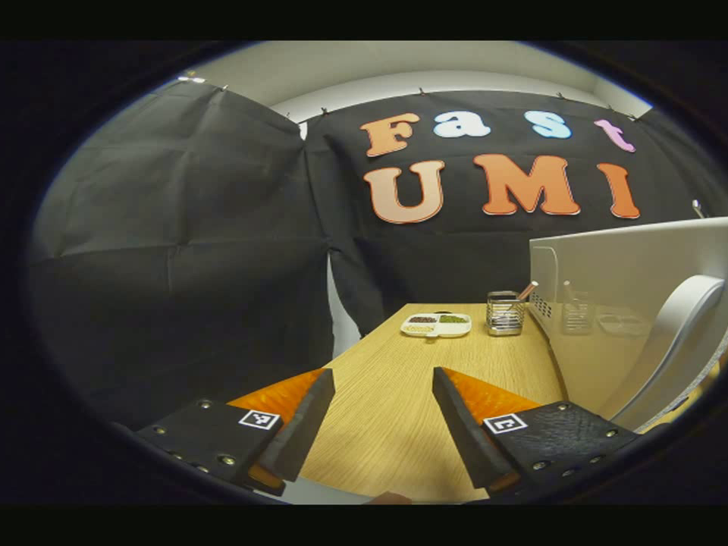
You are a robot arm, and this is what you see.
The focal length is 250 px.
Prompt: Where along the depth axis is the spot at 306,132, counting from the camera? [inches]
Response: I'd say 43.7 in.

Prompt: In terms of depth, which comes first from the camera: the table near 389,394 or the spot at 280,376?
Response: The closer one is the table near 389,394.

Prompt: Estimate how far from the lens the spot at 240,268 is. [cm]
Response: 78.5 cm from the camera.

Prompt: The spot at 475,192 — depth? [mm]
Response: Maybe 824 mm.

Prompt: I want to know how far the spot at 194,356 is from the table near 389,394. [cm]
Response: My estimate is 63.7 cm.

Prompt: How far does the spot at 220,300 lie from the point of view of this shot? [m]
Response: I'd estimate 0.698 m.

